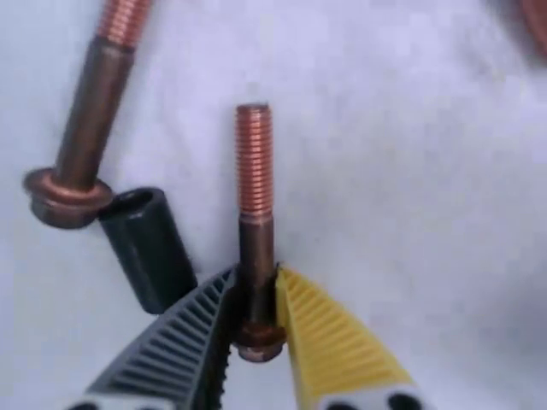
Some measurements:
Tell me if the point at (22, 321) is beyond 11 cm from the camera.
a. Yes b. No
a.

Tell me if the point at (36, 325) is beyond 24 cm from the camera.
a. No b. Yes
a.

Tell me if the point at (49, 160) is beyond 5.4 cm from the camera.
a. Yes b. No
a.

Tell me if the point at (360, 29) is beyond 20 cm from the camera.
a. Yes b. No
b.

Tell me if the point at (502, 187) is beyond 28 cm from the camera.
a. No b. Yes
a.

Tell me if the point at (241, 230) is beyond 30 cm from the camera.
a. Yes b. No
b.

